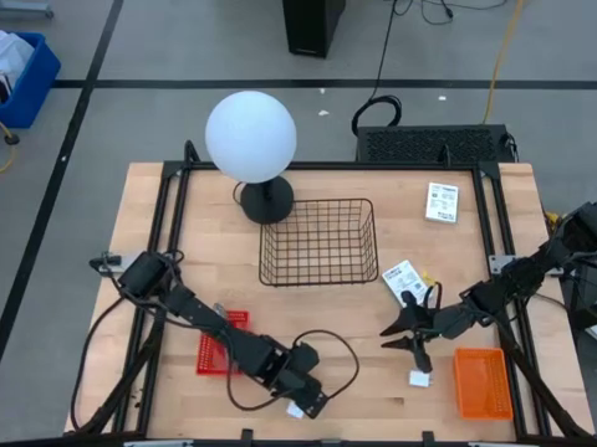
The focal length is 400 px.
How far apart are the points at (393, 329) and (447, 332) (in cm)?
12.0
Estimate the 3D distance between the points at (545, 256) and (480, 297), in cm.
15.9
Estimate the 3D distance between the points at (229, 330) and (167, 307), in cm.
11.7
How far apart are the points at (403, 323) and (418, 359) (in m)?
0.099
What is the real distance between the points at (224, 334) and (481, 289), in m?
0.511
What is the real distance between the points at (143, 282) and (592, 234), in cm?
77.4
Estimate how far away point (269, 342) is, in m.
0.746
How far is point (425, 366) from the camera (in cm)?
78.9
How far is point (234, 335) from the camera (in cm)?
70.8
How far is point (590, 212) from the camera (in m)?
0.679
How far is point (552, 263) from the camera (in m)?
0.693
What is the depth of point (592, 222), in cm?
67.6
